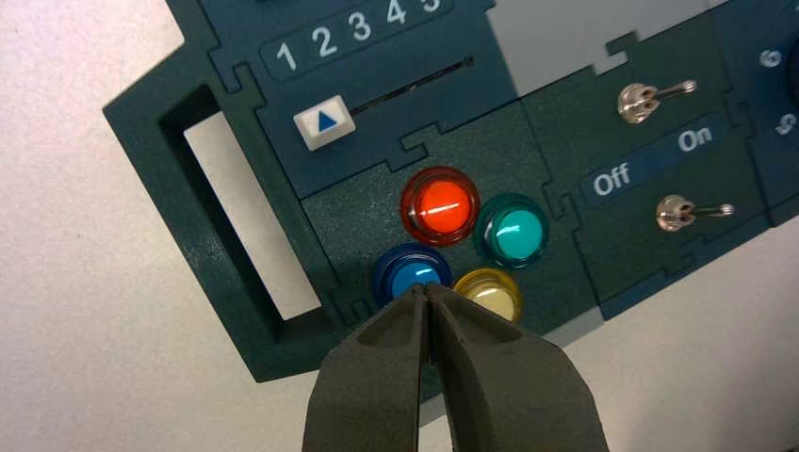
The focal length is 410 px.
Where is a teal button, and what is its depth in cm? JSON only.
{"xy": [513, 233], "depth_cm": 16.6}
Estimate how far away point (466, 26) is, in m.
0.163
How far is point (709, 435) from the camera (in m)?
0.319
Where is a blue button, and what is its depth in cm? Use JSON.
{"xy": [412, 273], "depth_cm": 16.0}
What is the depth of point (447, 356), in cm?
10.8
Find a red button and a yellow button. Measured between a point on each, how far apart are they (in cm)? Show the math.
Red button: at (436, 203), depth ≈ 15.9 cm
Yellow button: at (488, 291), depth ≈ 16.8 cm
Offset across the image ≈ 4.2 cm
Depth offset = 16.8 - 15.9 = 0.9 cm
Straight-line distance = √(offset across the image² + depth offset²) = √(4.2² + 0.9²) = 4.3 cm
